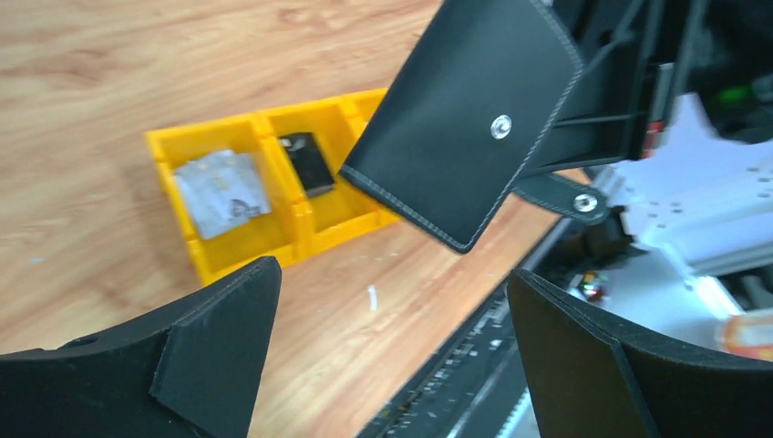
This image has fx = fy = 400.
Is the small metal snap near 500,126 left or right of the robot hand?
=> right
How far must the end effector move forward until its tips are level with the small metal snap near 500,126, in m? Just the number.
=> 0.049
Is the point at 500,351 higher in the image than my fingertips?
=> no
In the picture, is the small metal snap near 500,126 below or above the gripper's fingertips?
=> above
